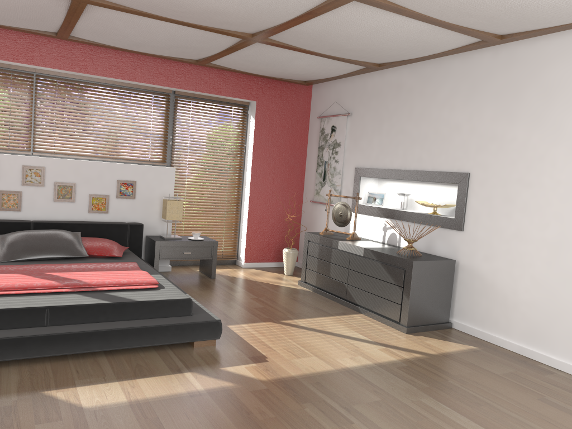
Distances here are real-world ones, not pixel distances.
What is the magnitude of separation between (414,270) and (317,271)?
142 centimetres

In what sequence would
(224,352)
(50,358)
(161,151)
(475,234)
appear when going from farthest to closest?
1. (161,151)
2. (475,234)
3. (224,352)
4. (50,358)

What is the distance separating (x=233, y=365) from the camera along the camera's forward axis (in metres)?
3.13

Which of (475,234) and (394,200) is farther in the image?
(394,200)

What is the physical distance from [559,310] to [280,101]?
159 inches

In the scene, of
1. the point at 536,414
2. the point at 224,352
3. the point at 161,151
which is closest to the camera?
the point at 536,414

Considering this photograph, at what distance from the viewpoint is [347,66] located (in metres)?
5.04

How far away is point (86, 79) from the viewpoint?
5.33 m

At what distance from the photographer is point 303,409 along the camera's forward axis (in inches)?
103

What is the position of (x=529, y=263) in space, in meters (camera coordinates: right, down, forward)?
(1.86, 0.37, 3.78)

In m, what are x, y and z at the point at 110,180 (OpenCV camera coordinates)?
(-1.88, -0.36, 5.32)

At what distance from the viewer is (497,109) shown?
4.07 m

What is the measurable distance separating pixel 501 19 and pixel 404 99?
1.83 m

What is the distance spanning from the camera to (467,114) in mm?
4327

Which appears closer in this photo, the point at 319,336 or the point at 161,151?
the point at 319,336

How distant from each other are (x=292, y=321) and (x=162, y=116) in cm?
300

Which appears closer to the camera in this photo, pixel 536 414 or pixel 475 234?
pixel 536 414

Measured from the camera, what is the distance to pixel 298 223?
666cm

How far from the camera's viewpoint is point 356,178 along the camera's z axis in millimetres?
5631

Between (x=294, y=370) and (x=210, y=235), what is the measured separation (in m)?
3.34

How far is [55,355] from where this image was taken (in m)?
2.93

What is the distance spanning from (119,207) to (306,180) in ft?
8.00

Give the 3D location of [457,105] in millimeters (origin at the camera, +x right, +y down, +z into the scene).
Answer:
(1535, -976, 4426)
